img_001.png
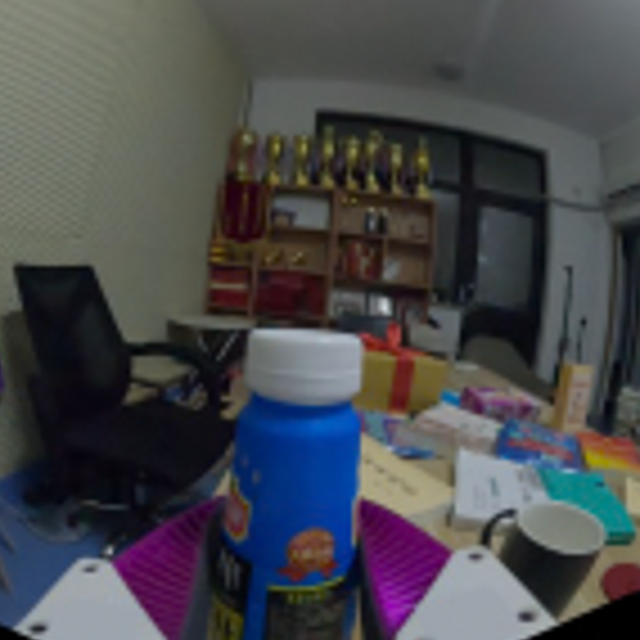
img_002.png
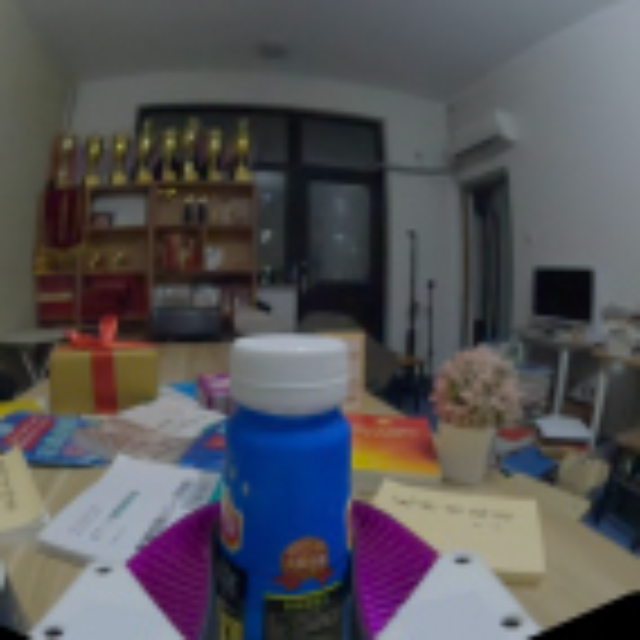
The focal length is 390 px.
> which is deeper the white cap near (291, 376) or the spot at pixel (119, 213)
The spot at pixel (119, 213)
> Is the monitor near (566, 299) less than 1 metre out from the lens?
No
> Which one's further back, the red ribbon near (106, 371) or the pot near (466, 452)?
The red ribbon
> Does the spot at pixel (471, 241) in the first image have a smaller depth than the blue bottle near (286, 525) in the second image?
No
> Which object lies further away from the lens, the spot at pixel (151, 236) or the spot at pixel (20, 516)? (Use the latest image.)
The spot at pixel (151, 236)
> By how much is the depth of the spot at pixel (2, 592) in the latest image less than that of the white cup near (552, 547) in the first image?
0.10 metres
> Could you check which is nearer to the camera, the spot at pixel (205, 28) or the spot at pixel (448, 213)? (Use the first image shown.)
The spot at pixel (205, 28)
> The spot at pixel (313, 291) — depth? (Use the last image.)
3.64 metres
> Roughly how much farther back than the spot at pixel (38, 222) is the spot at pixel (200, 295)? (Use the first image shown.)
1.92 metres
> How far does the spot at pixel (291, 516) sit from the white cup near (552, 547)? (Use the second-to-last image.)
0.22 metres
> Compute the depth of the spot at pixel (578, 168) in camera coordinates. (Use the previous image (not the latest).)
3.30 metres
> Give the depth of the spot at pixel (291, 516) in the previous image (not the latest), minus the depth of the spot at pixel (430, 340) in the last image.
-3.43 metres
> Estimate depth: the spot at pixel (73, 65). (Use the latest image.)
2.37 metres
